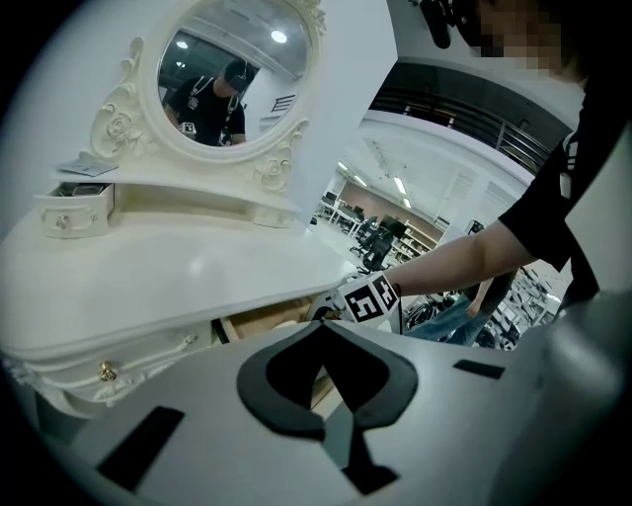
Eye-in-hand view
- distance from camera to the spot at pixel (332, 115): 529 millimetres
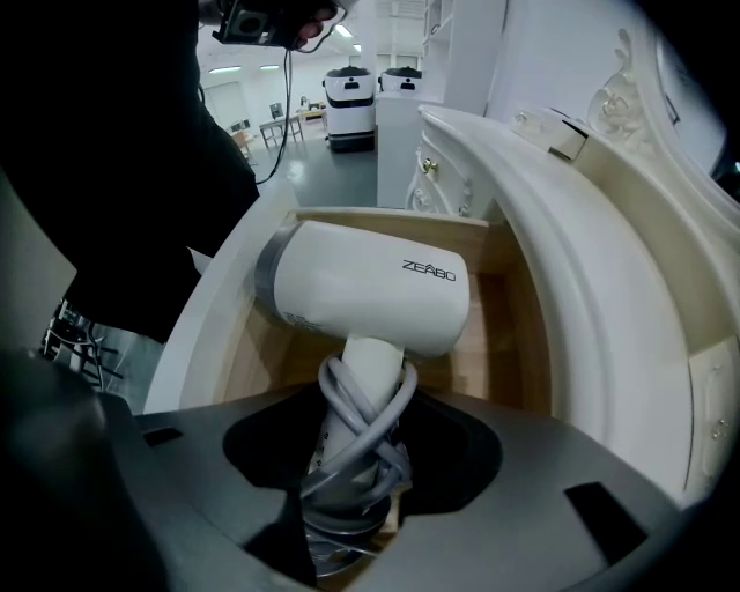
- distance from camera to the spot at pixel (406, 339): 88 millimetres
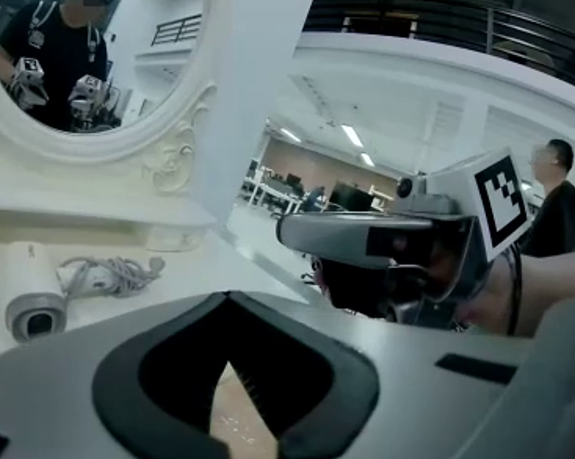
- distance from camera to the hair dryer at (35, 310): 151 millimetres
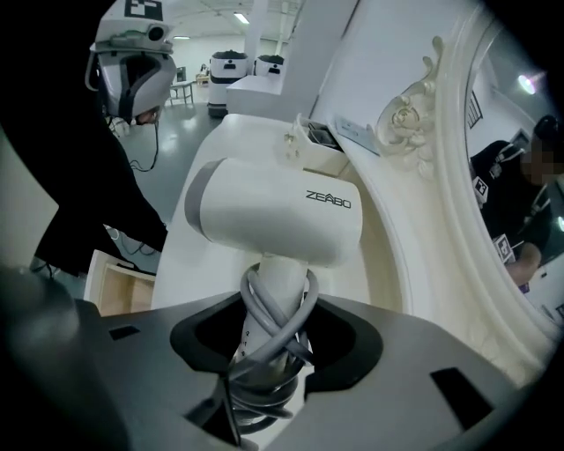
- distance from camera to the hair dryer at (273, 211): 91 millimetres
